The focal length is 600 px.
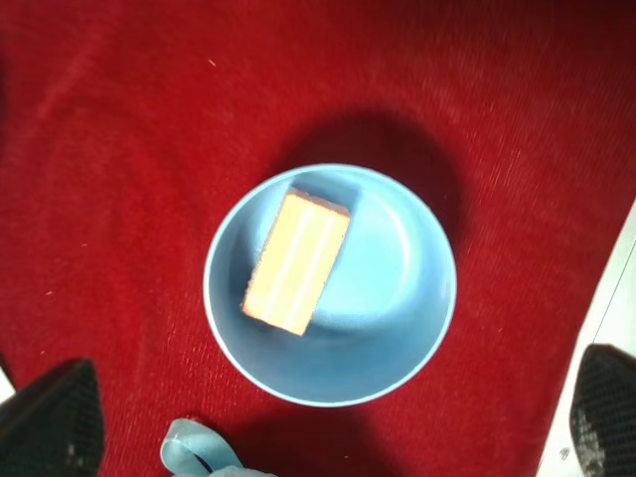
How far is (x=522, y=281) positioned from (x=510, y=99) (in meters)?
0.100

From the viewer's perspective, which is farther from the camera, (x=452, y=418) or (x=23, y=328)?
(x=452, y=418)

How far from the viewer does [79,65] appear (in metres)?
0.302

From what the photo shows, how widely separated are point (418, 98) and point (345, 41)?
0.048 metres

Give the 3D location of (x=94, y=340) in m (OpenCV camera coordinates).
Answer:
(-0.126, 0.054, 0.334)

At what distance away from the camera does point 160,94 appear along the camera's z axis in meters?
0.307

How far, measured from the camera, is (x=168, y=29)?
0.301 m

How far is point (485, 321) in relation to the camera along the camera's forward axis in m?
0.343

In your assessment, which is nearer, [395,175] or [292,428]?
[395,175]

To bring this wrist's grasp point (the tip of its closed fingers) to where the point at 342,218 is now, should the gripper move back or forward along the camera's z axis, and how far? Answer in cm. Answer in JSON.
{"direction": "forward", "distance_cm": 16.7}

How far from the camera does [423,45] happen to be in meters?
0.308

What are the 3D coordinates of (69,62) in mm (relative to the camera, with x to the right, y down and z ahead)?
(-126, -89, 302)

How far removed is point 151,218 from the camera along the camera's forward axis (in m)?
0.320

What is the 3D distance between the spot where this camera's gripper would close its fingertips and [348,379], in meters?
0.182

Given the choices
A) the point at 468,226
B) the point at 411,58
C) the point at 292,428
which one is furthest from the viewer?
the point at 292,428

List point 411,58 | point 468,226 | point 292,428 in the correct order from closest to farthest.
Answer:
point 411,58 → point 468,226 → point 292,428

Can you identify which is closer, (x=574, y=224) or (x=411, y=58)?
(x=411, y=58)

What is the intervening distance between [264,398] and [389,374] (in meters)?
0.089

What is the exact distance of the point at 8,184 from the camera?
0.313 metres

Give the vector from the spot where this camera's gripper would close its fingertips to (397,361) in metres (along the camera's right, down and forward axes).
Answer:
(0.033, 0.029, 0.173)

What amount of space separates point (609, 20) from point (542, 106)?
53 millimetres

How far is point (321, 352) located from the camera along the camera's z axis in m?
0.322

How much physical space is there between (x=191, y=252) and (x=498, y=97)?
181mm

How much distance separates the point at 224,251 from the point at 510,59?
0.575 feet

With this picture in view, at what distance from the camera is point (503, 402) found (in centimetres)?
35.5

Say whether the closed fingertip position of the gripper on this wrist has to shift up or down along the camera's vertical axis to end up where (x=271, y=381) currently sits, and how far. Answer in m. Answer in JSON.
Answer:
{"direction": "down", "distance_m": 0.036}

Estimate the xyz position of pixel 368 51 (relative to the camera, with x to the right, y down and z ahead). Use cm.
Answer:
(2.3, -9.7, 30.7)
